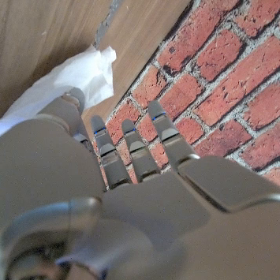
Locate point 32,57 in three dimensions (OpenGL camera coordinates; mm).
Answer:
(-89, 63, -131)

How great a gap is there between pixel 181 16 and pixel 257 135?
287 millimetres

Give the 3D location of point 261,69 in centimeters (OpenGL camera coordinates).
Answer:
(23.2, 12.7, -41.1)

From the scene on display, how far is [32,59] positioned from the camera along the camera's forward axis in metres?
0.133

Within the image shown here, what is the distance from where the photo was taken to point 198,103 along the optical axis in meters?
0.452

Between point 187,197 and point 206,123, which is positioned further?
point 206,123

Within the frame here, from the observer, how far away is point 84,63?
5.78 inches

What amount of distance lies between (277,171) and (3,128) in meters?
0.530

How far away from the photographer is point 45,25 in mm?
124

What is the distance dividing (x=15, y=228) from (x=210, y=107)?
460mm

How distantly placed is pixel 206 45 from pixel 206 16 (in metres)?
0.050

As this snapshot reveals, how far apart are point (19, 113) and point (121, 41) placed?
17.4cm

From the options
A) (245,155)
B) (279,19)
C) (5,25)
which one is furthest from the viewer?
(245,155)

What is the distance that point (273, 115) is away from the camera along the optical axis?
429 mm

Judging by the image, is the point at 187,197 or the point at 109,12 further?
the point at 109,12

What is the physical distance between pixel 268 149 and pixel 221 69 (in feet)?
0.621

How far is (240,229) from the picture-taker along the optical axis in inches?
2.08

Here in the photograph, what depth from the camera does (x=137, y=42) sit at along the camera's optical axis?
30.7 centimetres

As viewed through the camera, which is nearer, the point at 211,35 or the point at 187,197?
the point at 187,197

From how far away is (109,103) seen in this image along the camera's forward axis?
1.360ft

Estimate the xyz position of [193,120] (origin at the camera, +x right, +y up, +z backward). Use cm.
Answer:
(12.4, 4.3, -46.5)

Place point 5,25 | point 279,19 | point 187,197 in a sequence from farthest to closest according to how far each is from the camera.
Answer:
1. point 279,19
2. point 5,25
3. point 187,197

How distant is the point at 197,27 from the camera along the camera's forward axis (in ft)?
1.349
